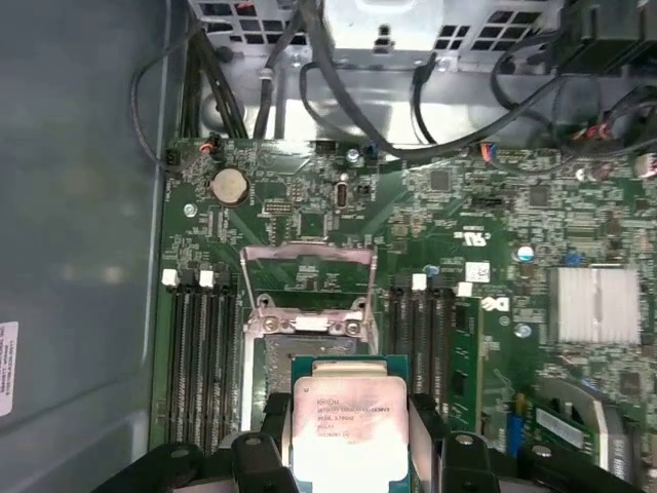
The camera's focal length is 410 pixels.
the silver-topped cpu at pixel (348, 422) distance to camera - 0.152 metres
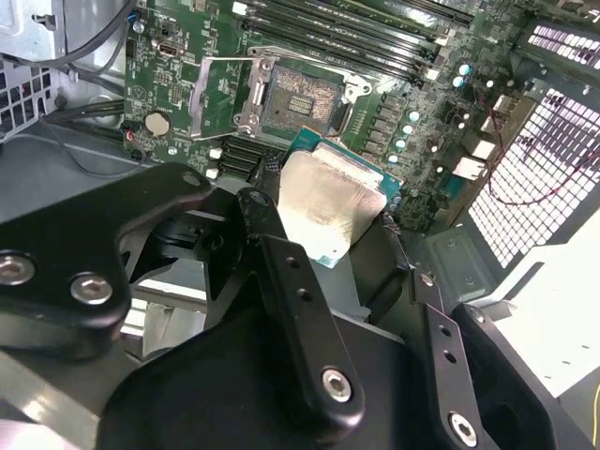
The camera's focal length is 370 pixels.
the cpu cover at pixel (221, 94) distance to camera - 0.307 metres
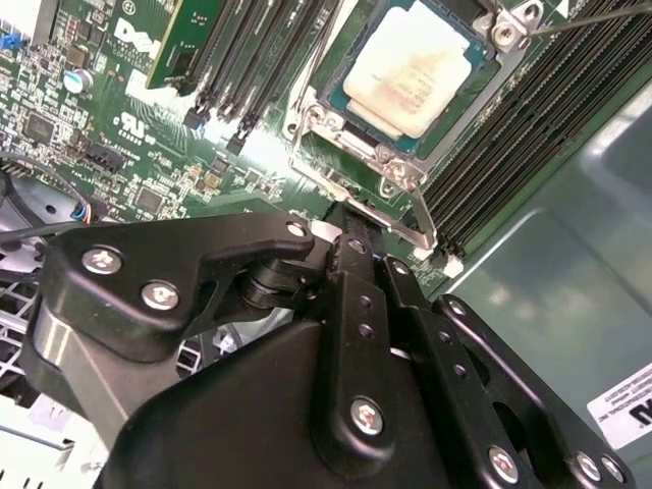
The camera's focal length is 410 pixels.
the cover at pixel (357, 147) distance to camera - 0.188 metres
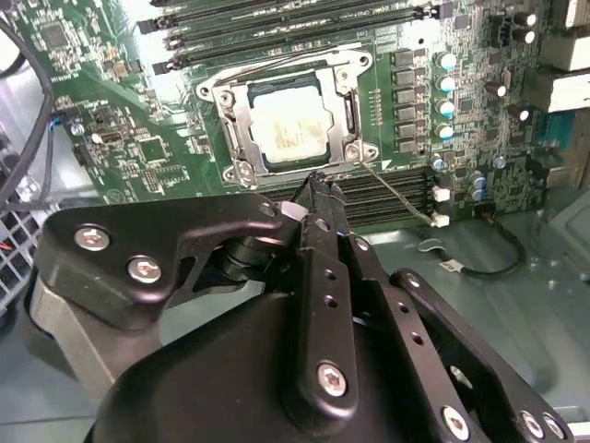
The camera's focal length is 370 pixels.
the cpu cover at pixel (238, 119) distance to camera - 0.218 metres
